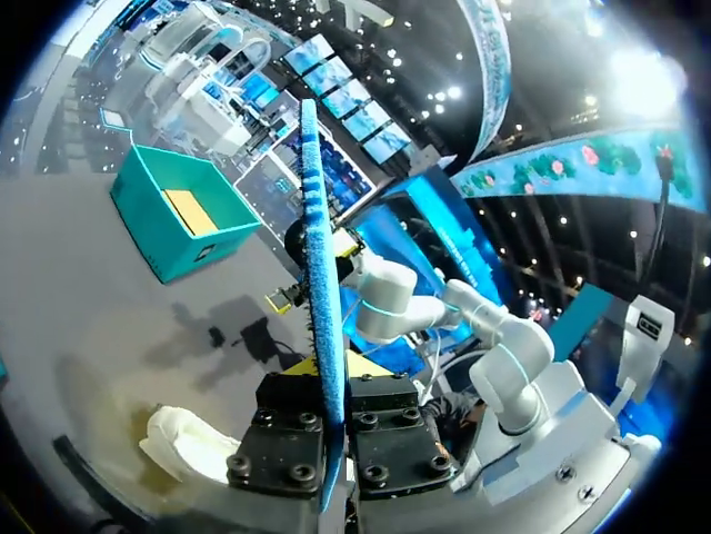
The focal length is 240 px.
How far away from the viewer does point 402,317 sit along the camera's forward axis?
50.0 cm

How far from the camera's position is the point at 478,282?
8.417ft

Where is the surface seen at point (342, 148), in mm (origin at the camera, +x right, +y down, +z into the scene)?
(-157, -3382, 6166)

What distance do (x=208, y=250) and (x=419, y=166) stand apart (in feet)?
22.399

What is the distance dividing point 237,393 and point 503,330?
57.3 cm

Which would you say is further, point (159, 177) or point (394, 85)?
point (394, 85)

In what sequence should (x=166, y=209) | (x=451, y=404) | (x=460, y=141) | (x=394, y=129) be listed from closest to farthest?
(x=166, y=209) → (x=451, y=404) → (x=460, y=141) → (x=394, y=129)

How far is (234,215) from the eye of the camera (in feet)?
2.282

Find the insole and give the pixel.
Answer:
(320, 313)

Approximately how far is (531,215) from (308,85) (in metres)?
7.035

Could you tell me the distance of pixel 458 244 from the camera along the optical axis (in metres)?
2.445

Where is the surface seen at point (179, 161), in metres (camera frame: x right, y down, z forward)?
(-0.481, -0.298, 0.493)

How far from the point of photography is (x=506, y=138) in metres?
3.753

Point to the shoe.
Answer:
[190, 439]

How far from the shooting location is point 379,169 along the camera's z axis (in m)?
6.370

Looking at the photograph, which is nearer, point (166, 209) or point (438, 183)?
point (166, 209)

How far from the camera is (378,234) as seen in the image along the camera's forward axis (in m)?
2.437

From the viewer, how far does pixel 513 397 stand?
0.329m

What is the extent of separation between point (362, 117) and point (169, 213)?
22.947 ft
